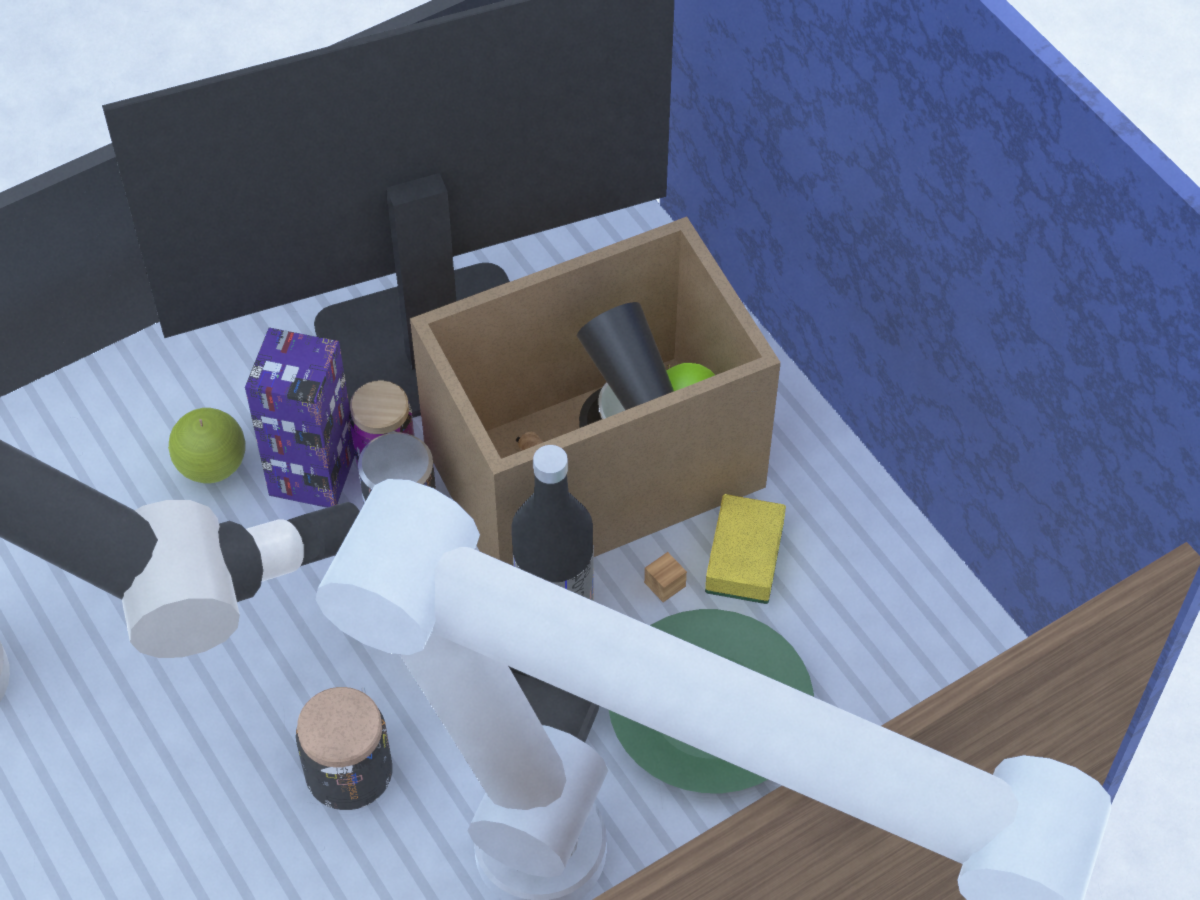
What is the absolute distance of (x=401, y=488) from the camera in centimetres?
172.2

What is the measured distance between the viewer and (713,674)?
170.2 centimetres

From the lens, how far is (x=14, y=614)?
87.55 inches

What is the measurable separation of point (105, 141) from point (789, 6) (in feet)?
5.92

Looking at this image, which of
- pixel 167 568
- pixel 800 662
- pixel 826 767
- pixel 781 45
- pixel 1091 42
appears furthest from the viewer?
pixel 1091 42

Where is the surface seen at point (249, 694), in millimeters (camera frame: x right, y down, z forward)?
(-343, 239, 2174)

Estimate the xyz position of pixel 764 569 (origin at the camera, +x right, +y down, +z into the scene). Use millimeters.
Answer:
(164, 119, 2214)

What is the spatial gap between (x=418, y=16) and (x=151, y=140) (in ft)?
1.72

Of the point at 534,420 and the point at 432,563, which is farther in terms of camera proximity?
the point at 534,420

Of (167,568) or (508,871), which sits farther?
(508,871)

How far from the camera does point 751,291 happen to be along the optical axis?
271.0 centimetres

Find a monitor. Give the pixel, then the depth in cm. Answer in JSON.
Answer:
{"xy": [393, 165], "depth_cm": 215.0}

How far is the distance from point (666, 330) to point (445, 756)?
51.9 cm

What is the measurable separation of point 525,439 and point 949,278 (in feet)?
1.52

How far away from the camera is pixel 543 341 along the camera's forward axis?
226.3 cm

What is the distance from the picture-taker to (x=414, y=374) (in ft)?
7.80

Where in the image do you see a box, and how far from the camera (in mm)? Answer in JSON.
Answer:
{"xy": [301, 417], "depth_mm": 2162}

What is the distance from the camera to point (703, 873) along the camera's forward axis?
1747 mm

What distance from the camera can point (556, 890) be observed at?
2024 mm
